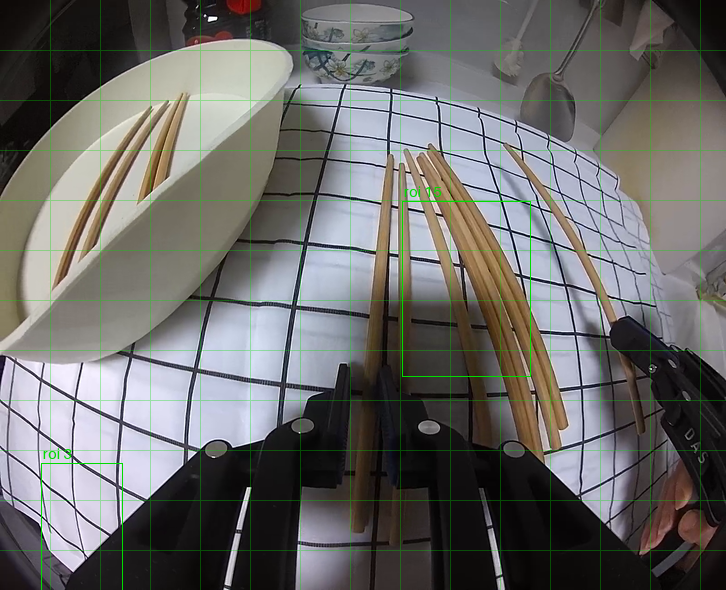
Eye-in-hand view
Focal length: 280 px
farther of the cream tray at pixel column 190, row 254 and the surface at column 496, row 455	The cream tray at pixel column 190, row 254
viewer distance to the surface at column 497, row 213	188 mm
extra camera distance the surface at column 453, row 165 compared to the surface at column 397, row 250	42 mm
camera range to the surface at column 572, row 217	210 mm
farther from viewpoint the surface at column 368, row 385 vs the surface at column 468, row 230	The surface at column 468, row 230
